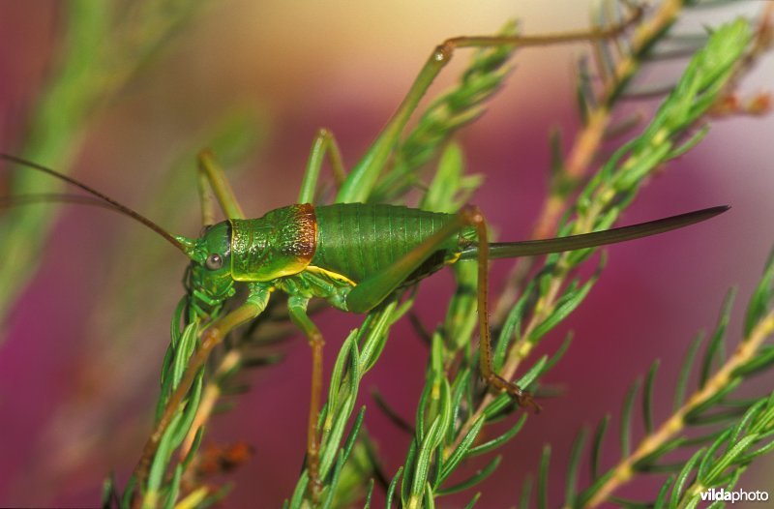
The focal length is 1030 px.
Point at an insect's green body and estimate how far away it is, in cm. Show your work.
Location: (317, 250)
Edge pixels: (192, 265), (474, 232)
Apparent size = sqrt((474 - 192)^2 + (265 - 232)^2) = 284 px
Physical size ≈ 2.6 cm
Distance = focal length * physical size / apparent size = 1030 * 2.6 / 284 = 9.4 cm
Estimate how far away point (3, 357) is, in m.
0.114
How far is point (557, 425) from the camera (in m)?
0.124
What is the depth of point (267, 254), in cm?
9.6
